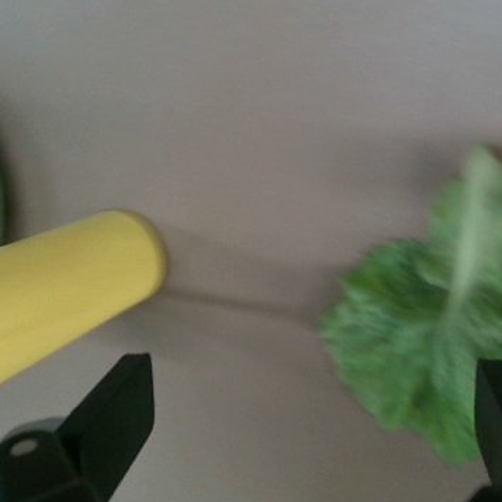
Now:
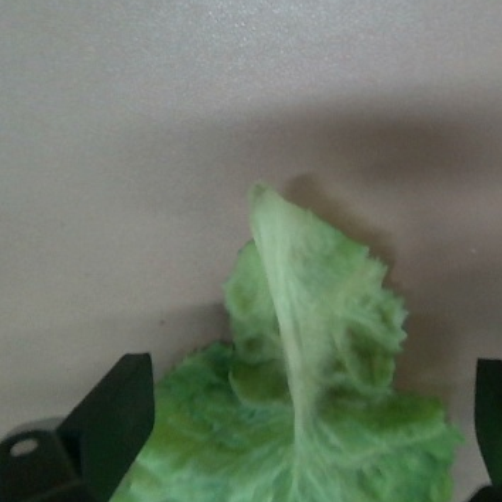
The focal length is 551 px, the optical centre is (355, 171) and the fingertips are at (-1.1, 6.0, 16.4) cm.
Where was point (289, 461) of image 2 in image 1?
[441, 322]
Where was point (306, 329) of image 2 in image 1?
[478, 239]
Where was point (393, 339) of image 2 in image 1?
out of view
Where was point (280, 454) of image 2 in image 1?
[435, 315]
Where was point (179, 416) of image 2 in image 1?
[376, 276]
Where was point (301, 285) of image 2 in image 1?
[484, 210]
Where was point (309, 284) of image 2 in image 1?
[489, 211]
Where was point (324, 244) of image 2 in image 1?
out of view
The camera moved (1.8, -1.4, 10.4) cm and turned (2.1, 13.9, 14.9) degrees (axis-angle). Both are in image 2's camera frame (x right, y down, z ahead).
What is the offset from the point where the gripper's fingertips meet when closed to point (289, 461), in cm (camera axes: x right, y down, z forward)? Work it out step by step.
Match in image 1: (441, 322)
Lens distortion: small
Corrected for the turn = (441, 322) rotated by (-2.1, -13.9, -14.9) degrees = (347, 331)
Disparity in y = 331 - 461 = -130 px
Pixels from centre = 331 - 171 = 160 px
Depth = (focal length * move down - pixels from centre * move ahead) / disparity = (551 * (-1.4) - 160 * 10.4) / (-130) = (-771.4 - 1664) / (-130) = -2435.4 / (-130) = 18.7 cm
Right of the camera ~ -2.2 cm
Down from the camera ~ 10.0 cm
Offset = (right, down, depth) - fingertips = (-2.2, 10.0, 18.7) - (-1.1, 6.0, 16.4) = (-1.1, 4.0, 2.3) cm
Would closing now pinch that exact spot? no
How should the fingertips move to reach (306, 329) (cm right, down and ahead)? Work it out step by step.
Match in image 1: (478, 239)
Lens distortion: small
Corrected for the turn = (478, 239) rotated by (-2.1, -13.9, -14.9) degrees = (360, 241)
Disparity in y = 241 - 329 = -88 px
Pixels from centre = 241 - 171 = 70 px
Depth = (focal length * move down - pixels from centre * move ahead) / disparity = (551 * (-1.4) - 70 * 10.4) / (-88) = (-771.4 - 728) / (-88) = -1499.4 / (-88) = 17.0 cm
Right of the camera = (x - centre x) * depth / focal length = (306 - 355) * 17.0 / 551 = -1.5 cm
Down from the camera = (y - centre y) * depth / focal length = (329 - 171) * 17.0 / 551 = 4.9 cm
Offset = (right, down, depth) - fingertips = (-1.5, 4.9, 17.0) - (-1.1, 6.0, 16.4) = (-0.4, -1.1, 0.6) cm
Would closing now pinch that exact spot? maybe
